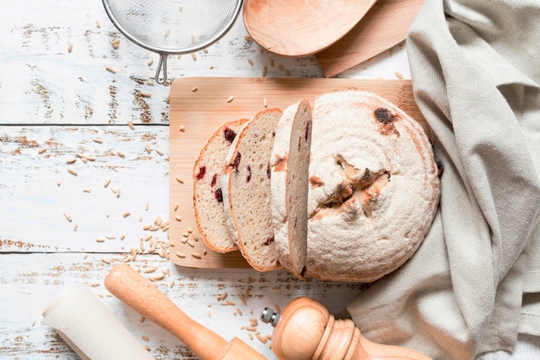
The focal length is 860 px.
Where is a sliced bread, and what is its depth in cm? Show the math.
Position in the image: (367, 188)
Edges: (364, 281), (371, 93)
Size in pixels = √((371 - 364)² + (281 - 93)²) = 188 px
Real size ≈ 20.0 cm
Depth = focal length · real size / size in pixels = 860 · 20.0 / 188 = 91.5 cm
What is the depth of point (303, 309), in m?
0.92
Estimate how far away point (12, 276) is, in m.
1.02
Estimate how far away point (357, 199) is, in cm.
90.6
